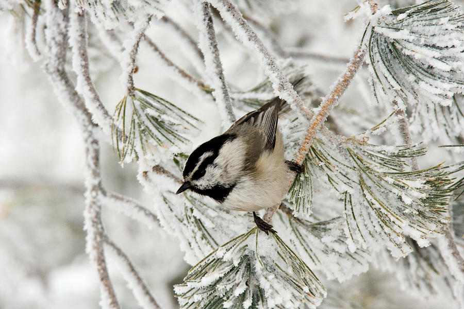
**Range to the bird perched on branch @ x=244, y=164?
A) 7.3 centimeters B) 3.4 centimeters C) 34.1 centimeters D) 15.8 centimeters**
C

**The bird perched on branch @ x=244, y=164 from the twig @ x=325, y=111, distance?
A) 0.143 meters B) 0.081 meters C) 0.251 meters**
B

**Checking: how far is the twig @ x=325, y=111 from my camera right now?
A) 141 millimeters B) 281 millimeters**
B

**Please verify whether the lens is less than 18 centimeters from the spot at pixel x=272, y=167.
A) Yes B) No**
B

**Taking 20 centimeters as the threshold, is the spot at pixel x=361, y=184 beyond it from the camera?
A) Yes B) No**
A

